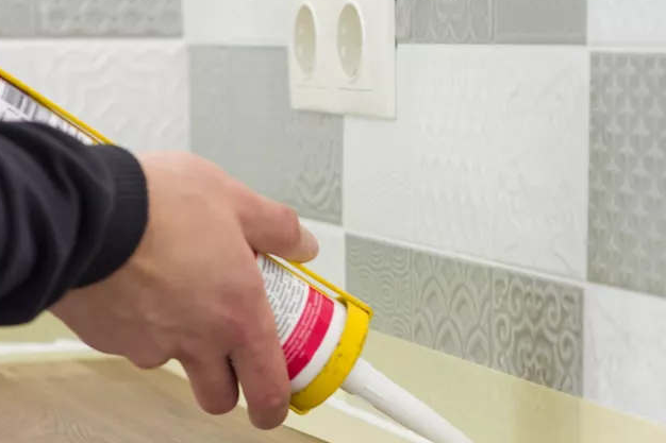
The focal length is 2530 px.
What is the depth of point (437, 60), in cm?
177.6
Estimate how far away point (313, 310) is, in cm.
151.5
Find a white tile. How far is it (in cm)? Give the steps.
Position in the image: (479, 156)
Endpoints: (345, 170), (587, 146)
Size in pixels = sqrt((587 - 345)^2 + (170 - 146)^2) = 243 px
True size ≈ 16.6 cm
Distance from the camera = focal length * true size / size in pixels = 2530 * 16.6 / 243 = 172.8 cm
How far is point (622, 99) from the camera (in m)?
1.553
